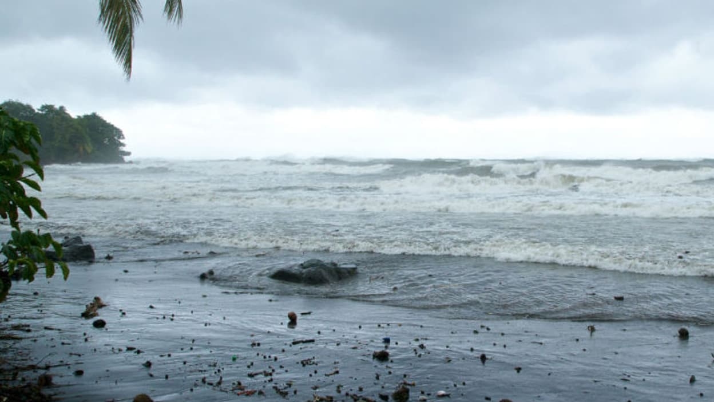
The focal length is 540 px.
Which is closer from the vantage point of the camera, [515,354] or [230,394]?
[230,394]

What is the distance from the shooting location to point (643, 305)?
686cm

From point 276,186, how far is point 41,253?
86.0 ft

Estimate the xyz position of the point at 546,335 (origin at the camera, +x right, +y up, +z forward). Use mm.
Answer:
(1983, -1407, 5676)

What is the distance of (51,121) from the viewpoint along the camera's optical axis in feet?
202

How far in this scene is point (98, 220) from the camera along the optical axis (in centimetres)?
1580

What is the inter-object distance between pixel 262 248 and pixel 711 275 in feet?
26.8

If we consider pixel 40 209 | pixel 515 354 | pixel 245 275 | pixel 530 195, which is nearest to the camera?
pixel 40 209

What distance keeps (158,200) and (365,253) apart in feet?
44.8

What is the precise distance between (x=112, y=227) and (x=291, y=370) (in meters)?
11.6

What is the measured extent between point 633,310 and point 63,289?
7481 millimetres

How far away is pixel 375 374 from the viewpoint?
14.3ft

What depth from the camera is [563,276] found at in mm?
8500

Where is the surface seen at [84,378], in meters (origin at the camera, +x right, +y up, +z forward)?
(-2.07, -1.35, 4.12)

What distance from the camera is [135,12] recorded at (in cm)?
782

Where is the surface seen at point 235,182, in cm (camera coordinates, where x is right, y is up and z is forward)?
(-741, 110, 3300)

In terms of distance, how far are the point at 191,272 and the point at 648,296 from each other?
6.89 metres

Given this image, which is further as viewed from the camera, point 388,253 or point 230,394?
point 388,253

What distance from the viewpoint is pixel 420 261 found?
9.80 meters

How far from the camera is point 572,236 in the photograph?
11.7 metres

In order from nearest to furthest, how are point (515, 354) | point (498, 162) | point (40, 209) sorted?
point (40, 209), point (515, 354), point (498, 162)

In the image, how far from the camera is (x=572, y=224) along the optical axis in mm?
13367

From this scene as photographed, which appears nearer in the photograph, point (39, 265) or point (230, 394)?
point (230, 394)
